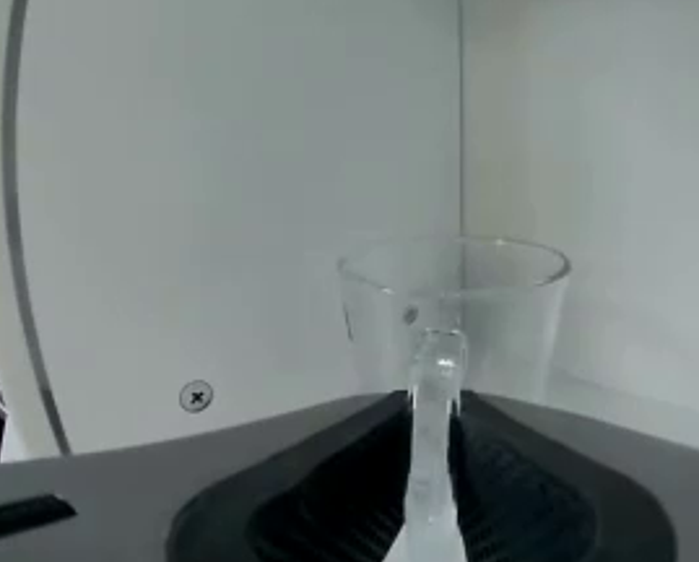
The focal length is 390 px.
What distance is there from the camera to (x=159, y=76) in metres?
0.140

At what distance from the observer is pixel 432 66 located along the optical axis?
219 mm

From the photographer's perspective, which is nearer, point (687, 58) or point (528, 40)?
point (687, 58)

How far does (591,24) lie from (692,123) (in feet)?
0.259

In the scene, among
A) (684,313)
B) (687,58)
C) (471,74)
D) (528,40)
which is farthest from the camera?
(471,74)

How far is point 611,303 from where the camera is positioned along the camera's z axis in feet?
0.620

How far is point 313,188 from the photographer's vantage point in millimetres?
192

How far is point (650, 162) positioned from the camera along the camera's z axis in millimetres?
154

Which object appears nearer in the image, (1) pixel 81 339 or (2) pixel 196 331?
(1) pixel 81 339

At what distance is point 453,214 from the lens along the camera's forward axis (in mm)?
254

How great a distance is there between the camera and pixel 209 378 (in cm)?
18.1

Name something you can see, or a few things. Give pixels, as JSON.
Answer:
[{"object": "clear glass cup", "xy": [453, 300]}]

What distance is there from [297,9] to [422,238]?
0.490 feet

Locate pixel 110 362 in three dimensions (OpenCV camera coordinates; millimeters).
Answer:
(-97, 35, 155)

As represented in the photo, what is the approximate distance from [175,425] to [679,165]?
267 millimetres

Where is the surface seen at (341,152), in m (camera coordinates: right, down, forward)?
(-0.005, -0.066, 0.197)

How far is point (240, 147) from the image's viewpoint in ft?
0.548

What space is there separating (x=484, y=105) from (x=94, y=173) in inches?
8.53
